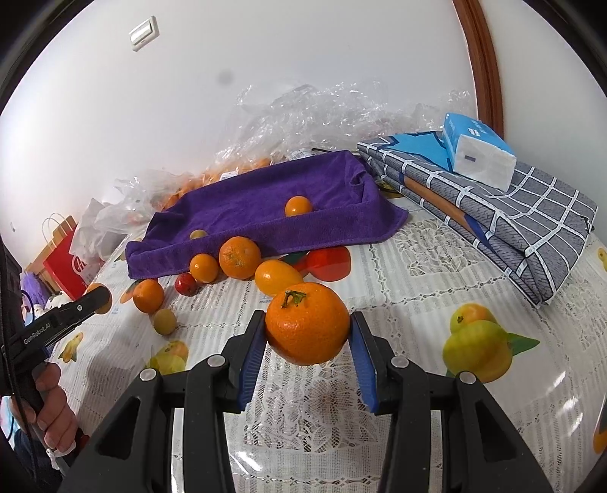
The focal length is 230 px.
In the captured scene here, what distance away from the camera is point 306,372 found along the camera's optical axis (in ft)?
0.459

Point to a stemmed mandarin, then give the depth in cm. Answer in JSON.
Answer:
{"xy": [307, 322], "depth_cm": 9.6}

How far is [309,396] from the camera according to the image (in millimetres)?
125

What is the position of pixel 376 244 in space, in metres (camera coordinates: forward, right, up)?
(0.221, 0.066, 0.014)

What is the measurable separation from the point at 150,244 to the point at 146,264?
0.145 feet

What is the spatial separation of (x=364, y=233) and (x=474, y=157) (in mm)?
181

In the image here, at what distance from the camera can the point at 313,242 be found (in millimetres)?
229

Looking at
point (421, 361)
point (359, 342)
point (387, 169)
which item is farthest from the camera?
point (387, 169)

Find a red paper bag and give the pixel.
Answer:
(64, 261)

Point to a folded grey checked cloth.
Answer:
(511, 212)

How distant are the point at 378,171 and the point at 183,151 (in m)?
0.492

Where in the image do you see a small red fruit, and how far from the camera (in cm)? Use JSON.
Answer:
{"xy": [186, 283], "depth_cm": 22.3}

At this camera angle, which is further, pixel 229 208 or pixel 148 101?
pixel 148 101

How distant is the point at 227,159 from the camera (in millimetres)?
479

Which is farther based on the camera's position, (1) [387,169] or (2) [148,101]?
(2) [148,101]

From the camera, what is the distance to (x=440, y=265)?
0.179 meters

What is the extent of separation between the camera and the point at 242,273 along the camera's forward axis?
0.215 m

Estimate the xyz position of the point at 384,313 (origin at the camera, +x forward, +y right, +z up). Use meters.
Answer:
(0.161, 0.055, -0.040)

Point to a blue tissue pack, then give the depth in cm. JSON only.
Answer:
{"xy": [478, 155], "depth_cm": 21.0}

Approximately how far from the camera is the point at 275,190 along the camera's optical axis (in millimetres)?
379

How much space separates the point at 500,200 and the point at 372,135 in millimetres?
290

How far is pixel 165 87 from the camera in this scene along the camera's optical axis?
38.9cm
